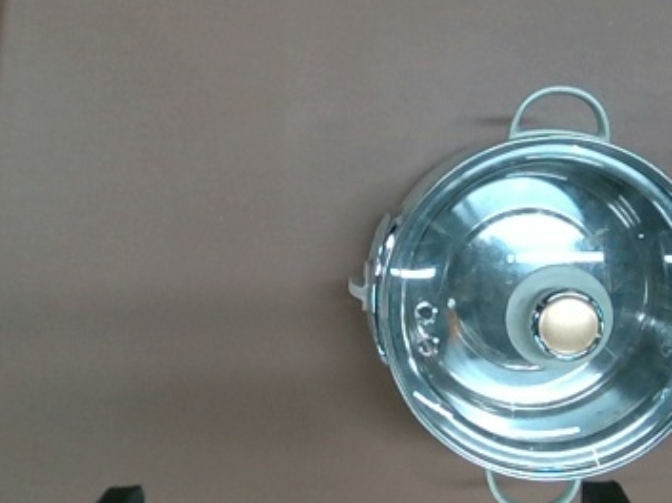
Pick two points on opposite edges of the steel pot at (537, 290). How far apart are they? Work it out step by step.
True span ≈ 25.5 cm
Edges: (430, 175), (667, 434)
Span in pixels = √((667 - 430)² + (434 - 175)²) = 351 px
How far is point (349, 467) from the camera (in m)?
0.647
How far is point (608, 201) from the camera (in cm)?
56.8
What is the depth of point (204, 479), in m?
0.646
